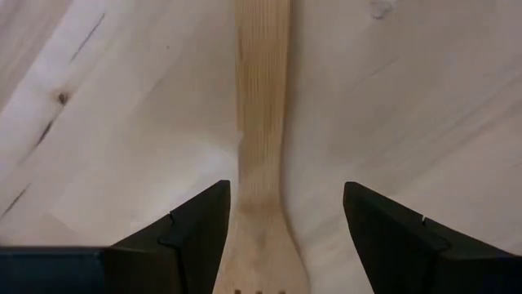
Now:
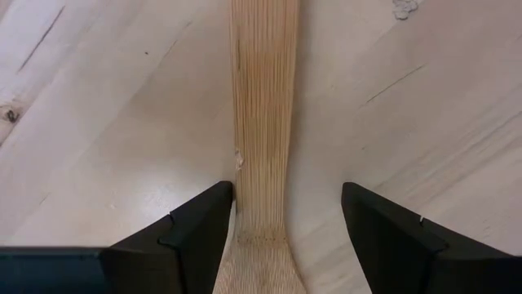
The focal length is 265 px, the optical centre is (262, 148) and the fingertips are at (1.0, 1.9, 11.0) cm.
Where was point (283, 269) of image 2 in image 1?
[279, 236]
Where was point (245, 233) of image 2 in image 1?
[246, 200]
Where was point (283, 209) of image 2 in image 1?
[279, 182]
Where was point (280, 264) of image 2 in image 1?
[277, 231]
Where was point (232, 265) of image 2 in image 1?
[235, 229]
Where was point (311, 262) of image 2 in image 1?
[307, 230]
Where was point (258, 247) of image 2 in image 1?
[257, 214]
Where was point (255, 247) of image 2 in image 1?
[254, 214]
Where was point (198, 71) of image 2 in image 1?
[207, 60]
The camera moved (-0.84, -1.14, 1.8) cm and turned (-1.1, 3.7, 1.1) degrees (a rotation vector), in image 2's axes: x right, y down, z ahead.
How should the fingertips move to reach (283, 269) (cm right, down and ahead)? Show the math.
Same point in image 1: (279, 236)
Lens distortion: small
Corrected for the turn = (279, 236) rotated by (1.1, -3.7, -1.1) degrees = (263, 230)
Parallax in y = 230 − 269 = -39 px
Pixels from centre = 230 − 148 = 82 px
Depth = (focal length × move down − pixels from centre × move ahead) ÷ parallax = (265 × (-1.14) − 82 × 1.8) ÷ (-39) = (-302.1 − 147.6) ÷ (-39) = -449.7 ÷ (-39) = 11.5 cm
Right of the camera = (x − centre x) × depth ÷ focal length = (283 − 262) × 11.5 ÷ 265 = 0.9 cm
Down from the camera = (y − centre y) × depth ÷ focal length = (269 − 148) × 11.5 ÷ 265 = 5.3 cm
Offset = (right, down, depth) − fingertips = (0.9, 5.3, 11.5) − (1.0, 1.9, 11.0) = (-0.1, 3.4, 0.5) cm
Between the fingers? no
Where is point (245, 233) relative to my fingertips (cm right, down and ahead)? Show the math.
Same point in image 1: (246, 200)
Lens distortion: small
Corrected for the turn = (246, 200) rotated by (1.1, -3.7, -1.1) degrees = (230, 195)
Parallax in y = 195 − 233 = -38 px
Pixels from centre = 195 − 148 = 47 px
Depth = (focal length × move down − pixels from centre × move ahead) ÷ parallax = (265 × (-1.14) − 47 × 1.8) ÷ (-38) = (-302.1 − 84.6) ÷ (-38) = -386.7 ÷ (-38) = 10.2 cm
Right of the camera = (x − centre x) × depth ÷ focal length = (245 − 262) × 10.2 ÷ 265 = -0.7 cm
Down from the camera = (y − centre y) × depth ÷ focal length = (233 − 148) × 10.2 ÷ 265 = 3.3 cm
Offset = (right, down, depth) − fingertips = (-0.7, 3.3, 10.2) − (1.0, 1.9, 11.0) = (-1.7, 1.4, -0.8) cm
Between the fingers? maybe
